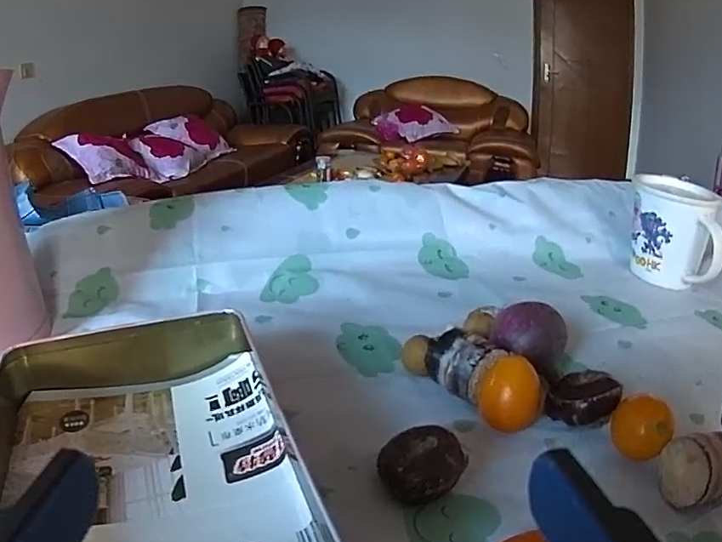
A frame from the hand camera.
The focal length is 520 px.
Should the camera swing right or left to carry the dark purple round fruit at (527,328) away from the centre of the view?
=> left
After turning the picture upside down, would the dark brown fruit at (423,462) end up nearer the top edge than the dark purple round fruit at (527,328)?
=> yes
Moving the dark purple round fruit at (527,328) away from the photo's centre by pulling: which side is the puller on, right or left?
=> right
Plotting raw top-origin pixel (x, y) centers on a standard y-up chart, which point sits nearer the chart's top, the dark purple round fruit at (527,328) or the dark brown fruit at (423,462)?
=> the dark brown fruit
